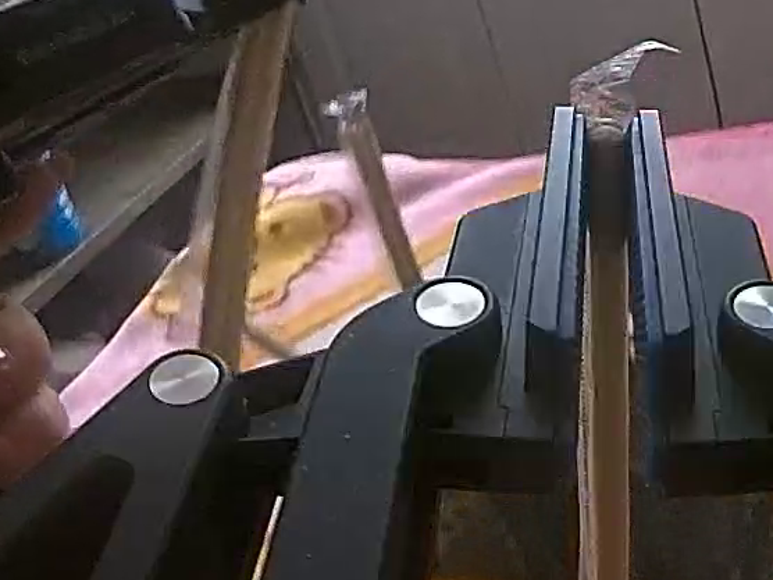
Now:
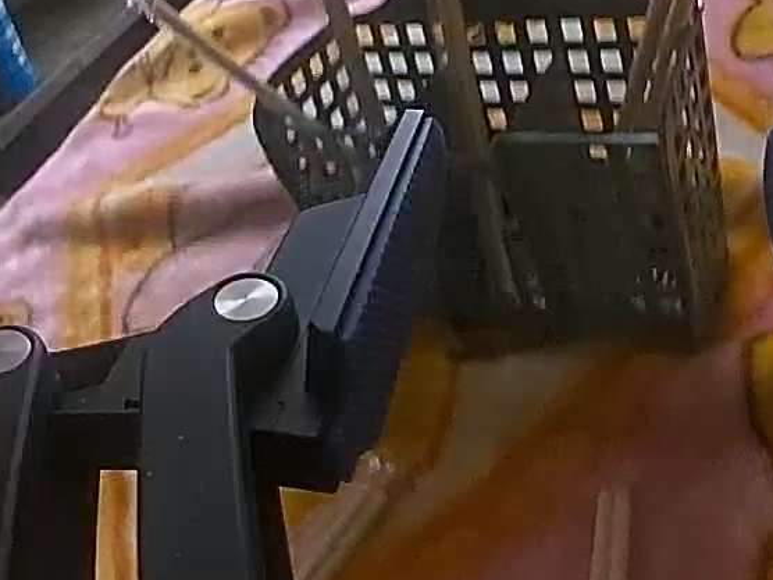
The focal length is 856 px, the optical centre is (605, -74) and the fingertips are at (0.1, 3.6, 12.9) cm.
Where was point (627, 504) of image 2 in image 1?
out of view
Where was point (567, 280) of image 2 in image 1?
[660, 553]
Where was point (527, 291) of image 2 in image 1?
[618, 563]
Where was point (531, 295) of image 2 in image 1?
[623, 567]
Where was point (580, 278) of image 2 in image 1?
[673, 552]
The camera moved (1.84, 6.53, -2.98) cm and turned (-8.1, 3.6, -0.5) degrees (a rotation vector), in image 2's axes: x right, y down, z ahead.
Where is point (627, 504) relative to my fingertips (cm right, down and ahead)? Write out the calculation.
In image 1: out of view, so can't triangulate
Depth by eye: about 24.1 cm
Right of the camera: about 0.8 cm
Down from the camera: about 19.6 cm
Offset = (right, down, depth) - fingertips = (0.8, 19.6, 24.1) - (0.1, 3.6, 12.9) = (0.7, 16.0, 11.2) cm
Between the fingers? no
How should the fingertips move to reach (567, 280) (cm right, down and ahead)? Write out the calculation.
In image 1: (660, 553)
Lens distortion: too large to triangulate
Depth by eye: about 31.0 cm
Right of the camera: about -1.4 cm
Down from the camera: about 13.6 cm
Offset = (right, down, depth) - fingertips = (-1.4, 13.6, 31.0) - (0.1, 3.6, 12.9) = (-1.5, 10.0, 18.1) cm
Between the fingers? no
